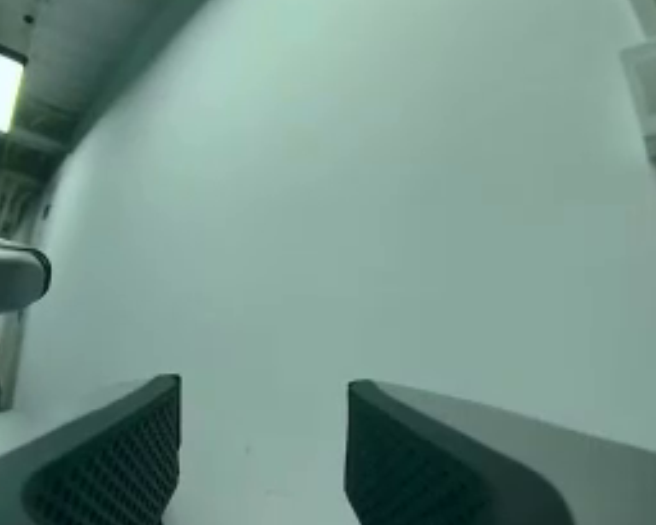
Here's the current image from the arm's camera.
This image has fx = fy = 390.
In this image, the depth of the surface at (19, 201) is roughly 145.7 inches.
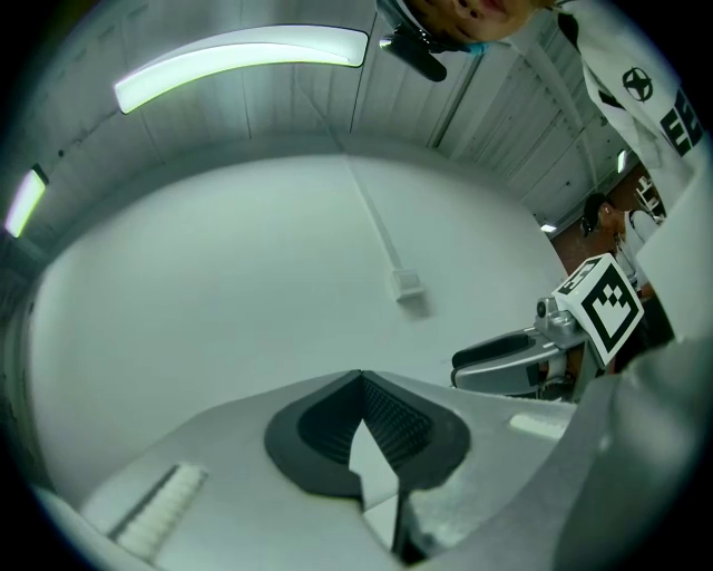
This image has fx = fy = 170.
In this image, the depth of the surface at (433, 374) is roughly 16.7 inches.
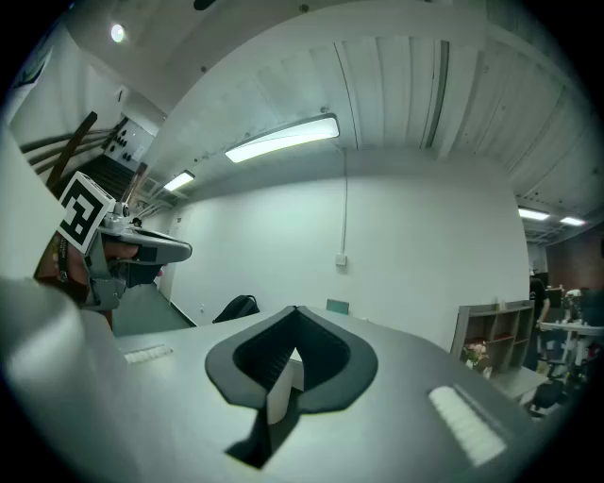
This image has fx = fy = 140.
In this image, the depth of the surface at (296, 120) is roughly 47.3 inches.
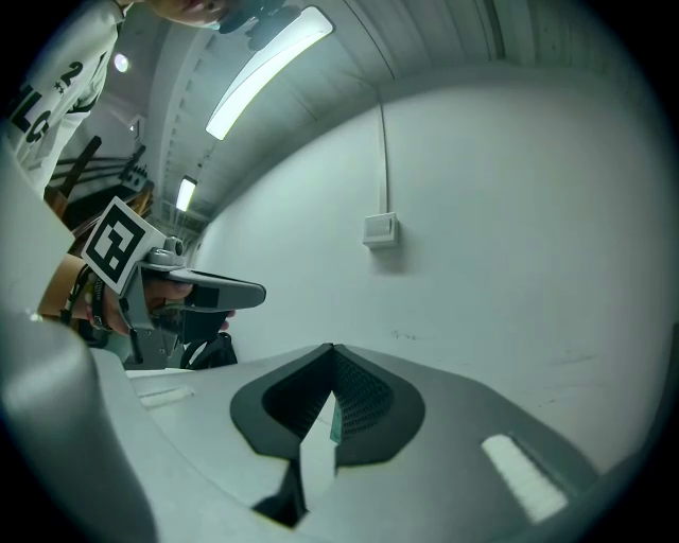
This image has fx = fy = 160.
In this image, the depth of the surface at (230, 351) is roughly 27.7 inches.
